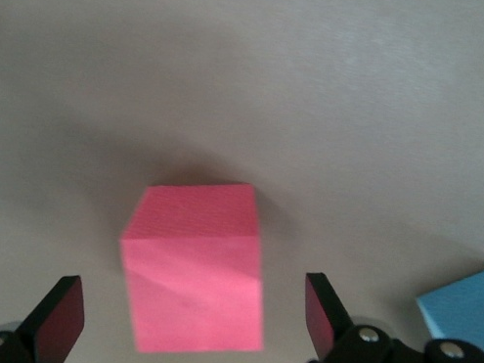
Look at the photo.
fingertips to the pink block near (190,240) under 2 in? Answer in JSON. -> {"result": true}
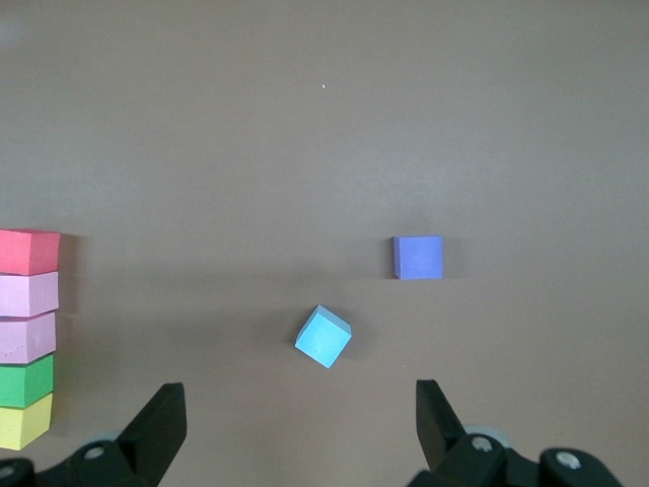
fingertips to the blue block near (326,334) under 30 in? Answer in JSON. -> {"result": true}
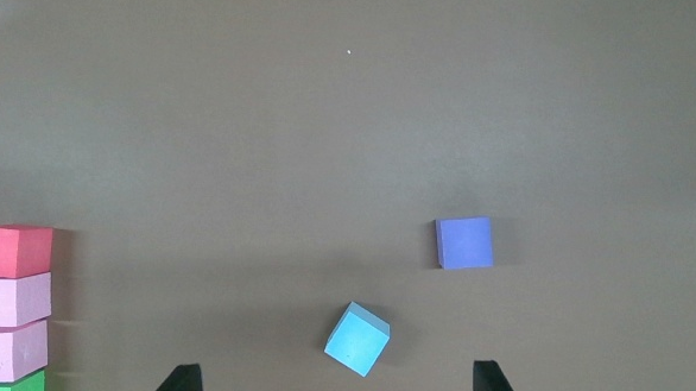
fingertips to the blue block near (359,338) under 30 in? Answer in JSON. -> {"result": true}
